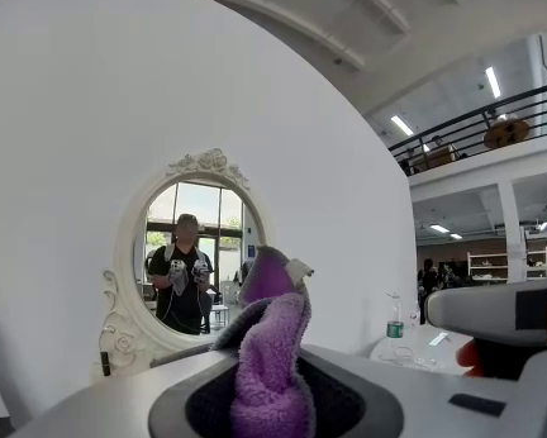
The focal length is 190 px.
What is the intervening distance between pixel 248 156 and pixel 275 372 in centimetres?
77.1

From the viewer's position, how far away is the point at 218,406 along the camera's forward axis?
5.5 cm

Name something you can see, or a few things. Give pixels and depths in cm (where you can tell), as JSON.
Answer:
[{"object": "mirror", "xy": [190, 269]}, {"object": "cloth", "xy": [271, 400], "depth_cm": 5.8}]

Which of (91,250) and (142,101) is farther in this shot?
(142,101)

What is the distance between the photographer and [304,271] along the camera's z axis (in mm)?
110

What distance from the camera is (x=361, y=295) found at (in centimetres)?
95.3

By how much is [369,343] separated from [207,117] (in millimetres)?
1442

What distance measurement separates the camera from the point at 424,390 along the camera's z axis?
3.8cm

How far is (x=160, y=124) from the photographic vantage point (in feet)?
1.99

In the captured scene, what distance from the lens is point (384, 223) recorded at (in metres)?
1.21

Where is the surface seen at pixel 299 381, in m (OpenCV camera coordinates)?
(0.012, 0.073, 0.067)

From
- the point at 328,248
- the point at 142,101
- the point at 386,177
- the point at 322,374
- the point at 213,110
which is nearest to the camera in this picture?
the point at 322,374

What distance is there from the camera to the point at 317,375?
67mm

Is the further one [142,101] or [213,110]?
[213,110]

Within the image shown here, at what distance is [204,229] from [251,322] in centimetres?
62.6

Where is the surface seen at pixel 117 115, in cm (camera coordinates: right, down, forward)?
(-53.1, -38.3, 53.2)

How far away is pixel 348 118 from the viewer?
4.175ft

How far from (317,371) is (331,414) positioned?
21mm
